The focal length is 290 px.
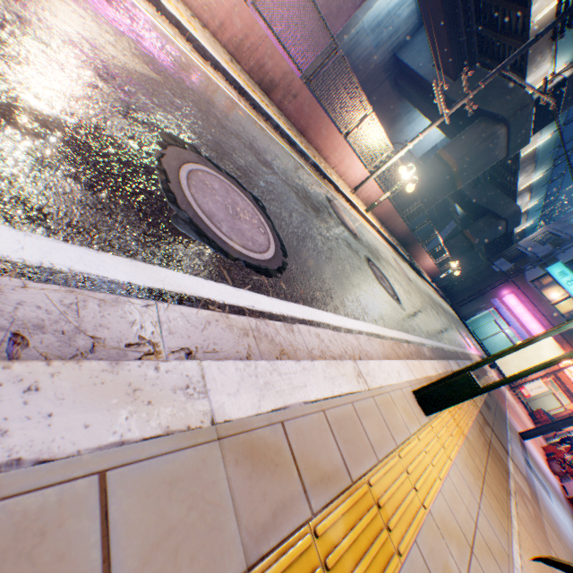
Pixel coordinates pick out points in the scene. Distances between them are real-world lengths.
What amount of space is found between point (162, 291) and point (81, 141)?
3.24 ft

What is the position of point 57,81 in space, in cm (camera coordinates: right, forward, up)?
(-136, 171, 122)

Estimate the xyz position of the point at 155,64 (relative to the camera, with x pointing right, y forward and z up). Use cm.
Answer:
(-148, 324, 250)

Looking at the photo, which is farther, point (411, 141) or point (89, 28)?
point (411, 141)

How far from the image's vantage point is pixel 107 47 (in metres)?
2.53

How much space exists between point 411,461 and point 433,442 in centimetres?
64

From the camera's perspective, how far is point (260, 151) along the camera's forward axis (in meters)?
4.76

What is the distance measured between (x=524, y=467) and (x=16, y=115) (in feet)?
25.6

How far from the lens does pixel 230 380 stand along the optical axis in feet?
3.58

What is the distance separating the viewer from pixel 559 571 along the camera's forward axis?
9.78 feet

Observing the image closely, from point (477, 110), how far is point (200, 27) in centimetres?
1642

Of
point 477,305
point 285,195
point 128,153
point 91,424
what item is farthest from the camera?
point 477,305

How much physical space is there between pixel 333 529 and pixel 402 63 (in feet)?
84.4

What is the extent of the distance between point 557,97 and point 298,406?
22.4m

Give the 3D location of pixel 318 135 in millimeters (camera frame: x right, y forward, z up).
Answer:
(1106, 9969, 5249)

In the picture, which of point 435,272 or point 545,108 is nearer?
point 545,108

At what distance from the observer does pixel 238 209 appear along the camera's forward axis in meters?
2.66

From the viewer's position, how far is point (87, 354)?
95 centimetres

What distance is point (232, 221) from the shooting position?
2.41 m

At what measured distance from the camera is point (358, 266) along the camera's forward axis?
213 inches

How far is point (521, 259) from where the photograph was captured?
2889cm

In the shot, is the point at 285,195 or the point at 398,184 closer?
the point at 285,195

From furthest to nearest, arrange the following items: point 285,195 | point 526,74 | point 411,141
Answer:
point 526,74 → point 411,141 → point 285,195
